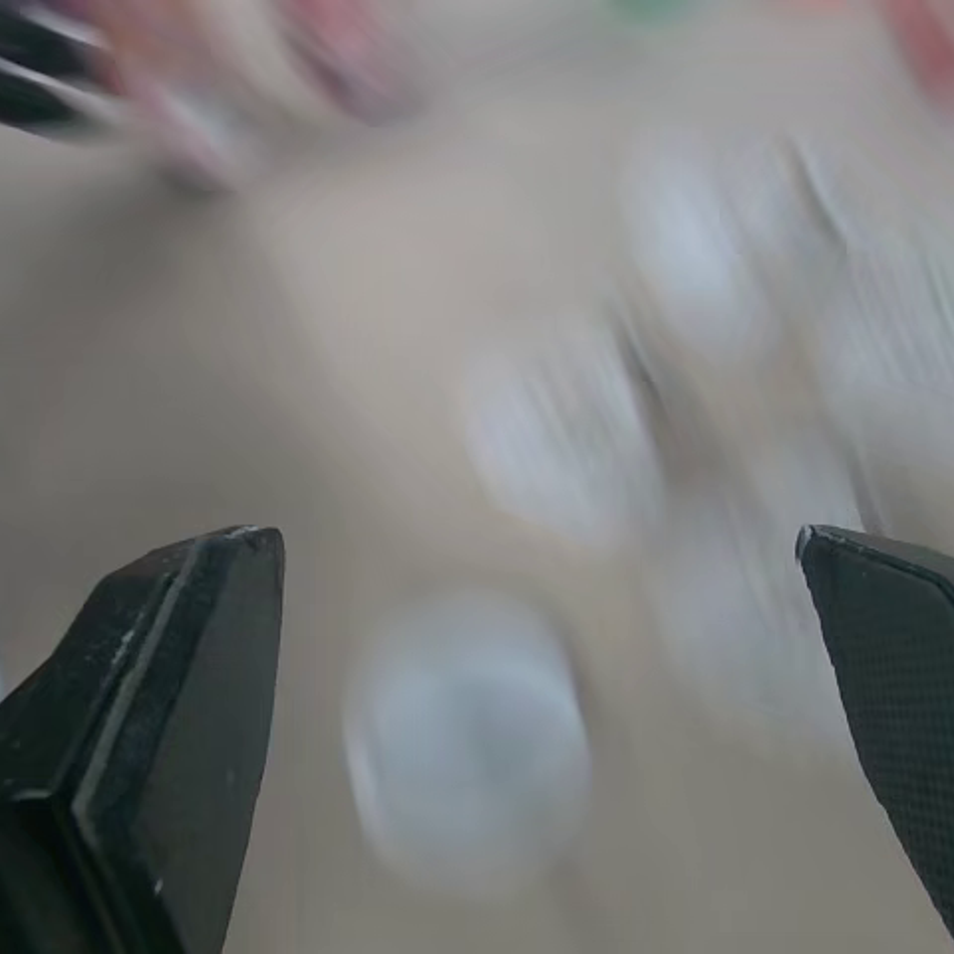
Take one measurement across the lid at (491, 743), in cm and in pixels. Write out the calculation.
True size ≈ 6.8 cm
Opposite edges: (350, 770), (584, 726)
Size in pixels = √((584 - 350)² + (770 - 726)²) = 238 px
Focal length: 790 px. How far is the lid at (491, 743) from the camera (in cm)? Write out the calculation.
Distance from the camera = focal length × true size / size in pixels = 790 × 6.8 / 238 = 22.6 cm
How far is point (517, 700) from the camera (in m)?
0.227
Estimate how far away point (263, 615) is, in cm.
9.0
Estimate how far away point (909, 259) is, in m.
0.295
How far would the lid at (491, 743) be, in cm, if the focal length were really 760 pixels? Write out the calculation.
Distance from the camera = focal length × true size / size in pixels = 760 × 6.8 / 238 = 21.7 cm
